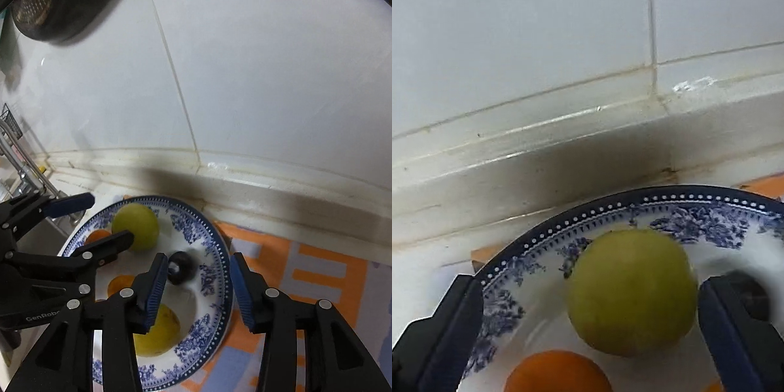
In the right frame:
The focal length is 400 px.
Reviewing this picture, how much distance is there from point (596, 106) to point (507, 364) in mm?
122

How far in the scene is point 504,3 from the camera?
137mm

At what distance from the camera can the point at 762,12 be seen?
16.2 cm

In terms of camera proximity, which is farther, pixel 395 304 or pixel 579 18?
pixel 395 304

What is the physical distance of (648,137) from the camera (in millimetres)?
191

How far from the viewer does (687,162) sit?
209mm

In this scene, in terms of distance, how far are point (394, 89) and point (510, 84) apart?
5.2 centimetres

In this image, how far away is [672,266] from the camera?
5.30 inches

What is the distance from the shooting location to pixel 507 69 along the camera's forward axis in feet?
0.528

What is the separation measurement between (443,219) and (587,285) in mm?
103

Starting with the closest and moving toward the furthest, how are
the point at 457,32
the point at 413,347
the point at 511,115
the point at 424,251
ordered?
the point at 413,347
the point at 457,32
the point at 511,115
the point at 424,251

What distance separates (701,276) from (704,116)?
0.077 metres

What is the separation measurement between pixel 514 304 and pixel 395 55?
11.7cm

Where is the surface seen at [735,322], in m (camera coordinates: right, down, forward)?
(0.036, 0.031, 0.090)

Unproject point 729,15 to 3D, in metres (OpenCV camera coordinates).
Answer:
(0.064, -0.081, 0.161)

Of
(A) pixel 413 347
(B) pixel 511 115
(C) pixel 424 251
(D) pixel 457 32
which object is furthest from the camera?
(C) pixel 424 251

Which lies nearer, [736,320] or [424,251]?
[736,320]

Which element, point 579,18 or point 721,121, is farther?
point 721,121

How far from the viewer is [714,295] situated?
0.103 meters

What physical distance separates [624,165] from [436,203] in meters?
0.097

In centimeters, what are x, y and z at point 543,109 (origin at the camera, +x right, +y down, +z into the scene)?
(-2.0, -4.0, 18.0)

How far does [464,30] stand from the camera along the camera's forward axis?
0.465 ft

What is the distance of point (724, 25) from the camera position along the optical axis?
0.165 metres
